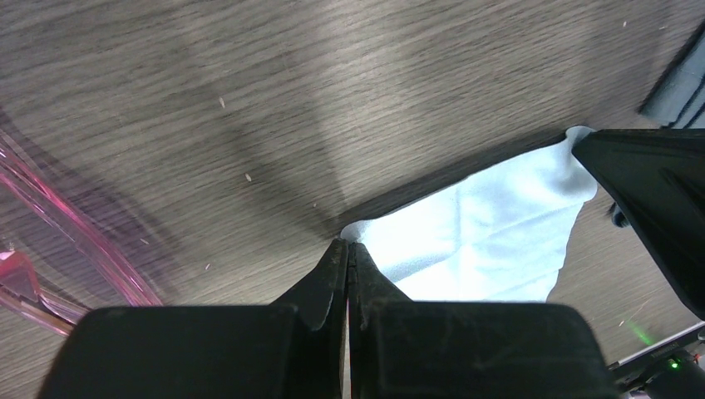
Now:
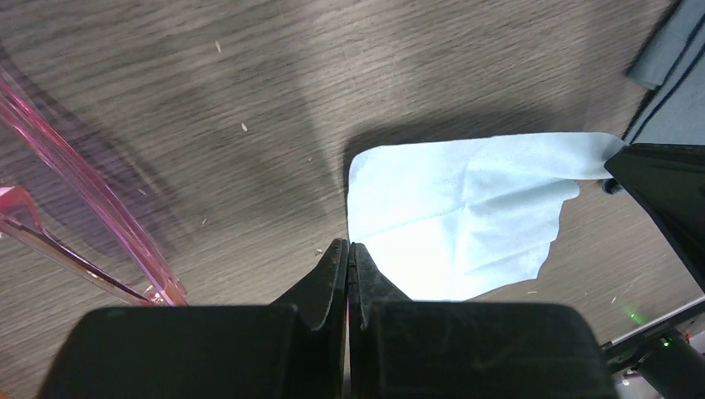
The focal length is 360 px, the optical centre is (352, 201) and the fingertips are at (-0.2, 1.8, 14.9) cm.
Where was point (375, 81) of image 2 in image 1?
[382, 129]
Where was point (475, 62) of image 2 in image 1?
[484, 107]
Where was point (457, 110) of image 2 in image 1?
[465, 153]
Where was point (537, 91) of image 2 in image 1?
[548, 131]
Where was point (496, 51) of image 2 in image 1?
[506, 95]
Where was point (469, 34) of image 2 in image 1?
[479, 80]
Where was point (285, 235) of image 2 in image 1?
[289, 276]
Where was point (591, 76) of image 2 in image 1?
[602, 115]
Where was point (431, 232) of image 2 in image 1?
[434, 273]
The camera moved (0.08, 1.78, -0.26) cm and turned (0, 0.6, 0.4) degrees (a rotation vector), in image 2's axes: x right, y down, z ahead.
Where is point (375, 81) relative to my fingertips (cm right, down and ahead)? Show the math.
In image 1: (382, 129)
Lens distortion: small
With the camera's turn undone = (382, 129) rotated by (0, -0.6, -0.4) degrees = (378, 129)
Shift in y = 129 − 81 = 48 px
Pixels from centre = 129 − 201 = -72 px
Depth = (focal length × move down − pixels from centre × move ahead) / shift = (360 × 1.78 − (-72) × (-0.26)) / 48 = (640.8 − 18.72) / 48 = 622.08 / 48 = 13.0 cm
Right of the camera = (x − centre x) × depth / focal length = (375 − 352) × 13.0 / 360 = 0.8 cm
Down from the camera = (y − centre y) × depth / focal length = (81 − 201) × 13.0 / 360 = -4.3 cm
From the fingertips = (right, down, depth) − fingertips = (0.8, -4.3, 13.0) − (-0.2, 1.8, 14.9) = (1.0, -6.1, -1.9) cm
Between the fingers? no
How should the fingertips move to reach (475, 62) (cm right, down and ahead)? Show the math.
In image 1: (484, 107)
Lens distortion: small
With the camera's turn undone = (484, 107) rotated by (0, -0.6, -0.4) degrees = (479, 106)
Shift in y = 106 − 62 = 44 px
Pixels from centre = 106 − 201 = -95 px
Depth = (focal length × move down − pixels from centre × move ahead) / shift = (360 × 1.78 − (-95) × (-0.26)) / 44 = (640.8 − 24.7) / 44 = 616.1 / 44 = 14.0 cm
Right of the camera = (x − centre x) × depth / focal length = (475 − 352) × 14.0 / 360 = 4.8 cm
Down from the camera = (y − centre y) × depth / focal length = (62 − 201) × 14.0 / 360 = -5.4 cm
From the fingertips = (right, down, depth) − fingertips = (4.8, -5.4, 14.0) − (-0.2, 1.8, 14.9) = (5.0, -7.2, -0.9) cm
Between the fingers? no
